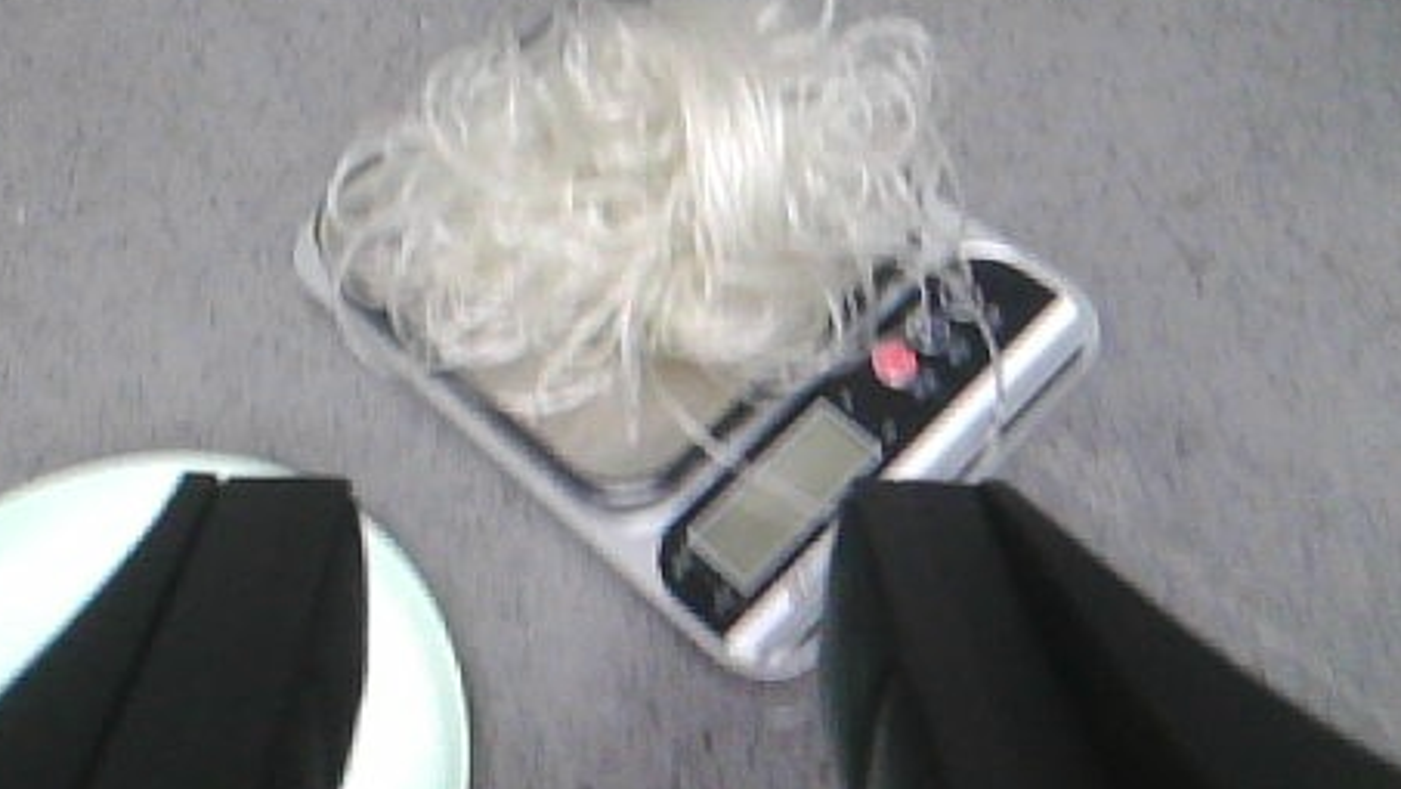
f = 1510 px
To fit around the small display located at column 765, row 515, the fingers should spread 0.022 m.
